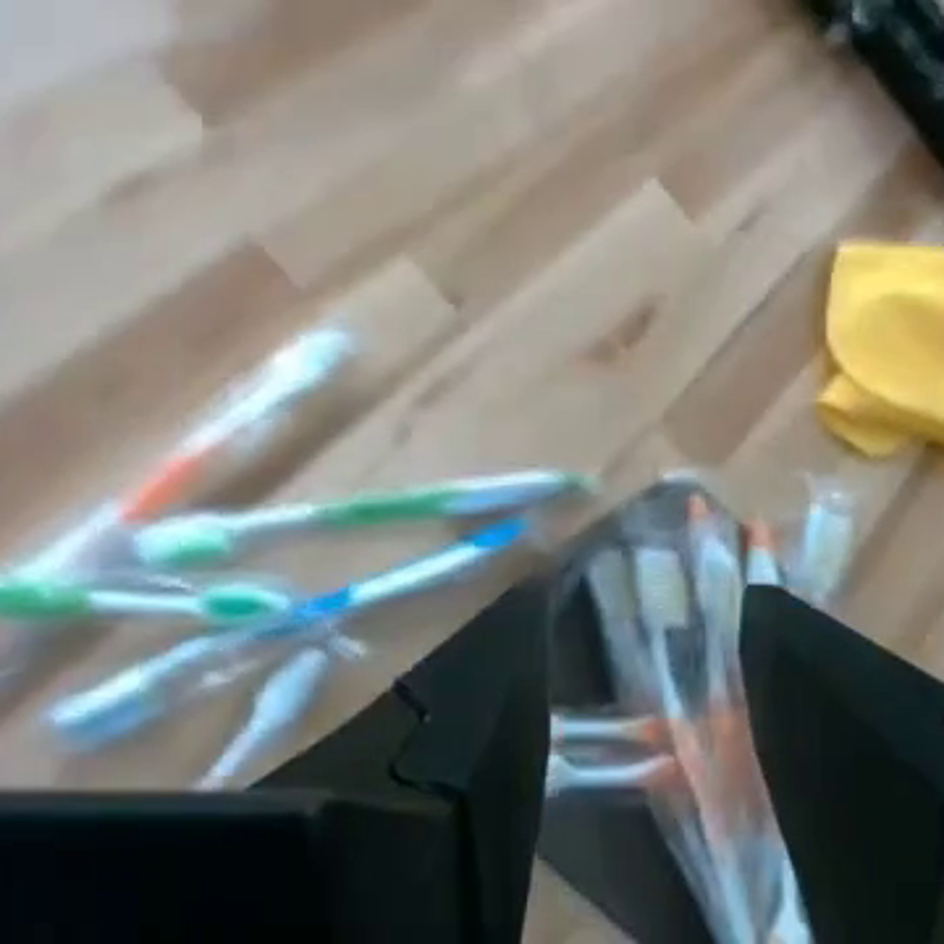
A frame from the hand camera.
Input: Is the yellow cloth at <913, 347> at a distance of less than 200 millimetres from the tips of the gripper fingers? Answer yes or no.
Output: no
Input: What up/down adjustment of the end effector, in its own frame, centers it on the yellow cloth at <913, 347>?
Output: down: 37 millimetres
